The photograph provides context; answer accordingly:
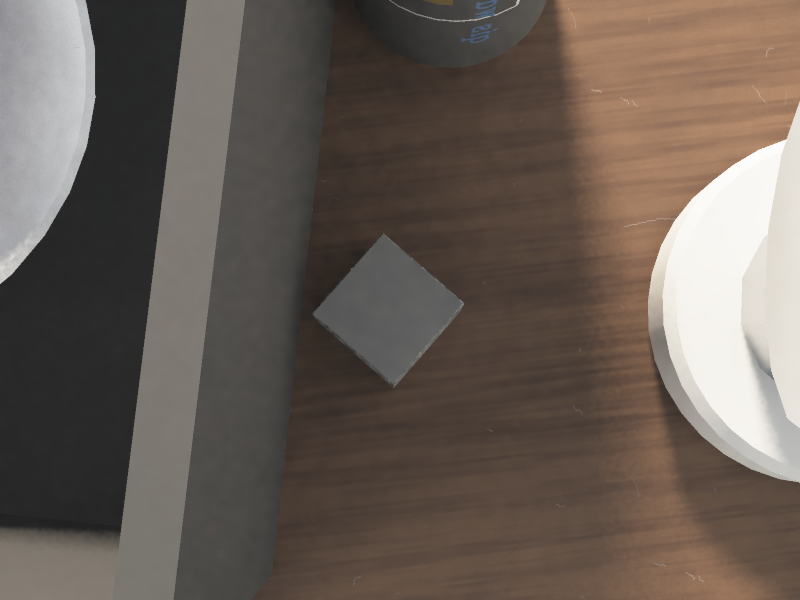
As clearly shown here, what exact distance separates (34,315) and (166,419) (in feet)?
0.784

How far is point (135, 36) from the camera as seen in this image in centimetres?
48.8

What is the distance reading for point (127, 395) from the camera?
47.4 centimetres

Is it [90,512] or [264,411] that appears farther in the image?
[90,512]

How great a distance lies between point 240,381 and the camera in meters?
0.323

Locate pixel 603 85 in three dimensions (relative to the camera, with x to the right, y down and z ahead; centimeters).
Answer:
(8.0, -8.4, 48.9)

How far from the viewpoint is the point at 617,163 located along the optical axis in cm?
48.6

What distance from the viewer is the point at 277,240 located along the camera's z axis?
1.228 ft

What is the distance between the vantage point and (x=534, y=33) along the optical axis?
0.491 m

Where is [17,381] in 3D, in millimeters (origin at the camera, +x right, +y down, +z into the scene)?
(-146, 31, 475)

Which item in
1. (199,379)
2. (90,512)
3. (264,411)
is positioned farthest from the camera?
(90,512)

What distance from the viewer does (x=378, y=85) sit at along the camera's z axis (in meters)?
0.489

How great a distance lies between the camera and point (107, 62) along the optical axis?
48.7 centimetres

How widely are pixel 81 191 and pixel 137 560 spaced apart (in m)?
0.256

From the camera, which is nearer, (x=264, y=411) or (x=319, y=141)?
(x=264, y=411)

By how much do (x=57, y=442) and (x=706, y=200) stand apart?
0.849ft

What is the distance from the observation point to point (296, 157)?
40.4 cm

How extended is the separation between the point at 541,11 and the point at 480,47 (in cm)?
3.5

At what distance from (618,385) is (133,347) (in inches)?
7.35

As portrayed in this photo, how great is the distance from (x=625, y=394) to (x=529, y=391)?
37 millimetres

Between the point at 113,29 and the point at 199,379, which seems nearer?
the point at 199,379

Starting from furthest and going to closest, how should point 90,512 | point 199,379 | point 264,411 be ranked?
point 90,512
point 264,411
point 199,379

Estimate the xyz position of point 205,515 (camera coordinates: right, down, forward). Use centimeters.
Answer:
(-4.5, 5.0, 28.6)
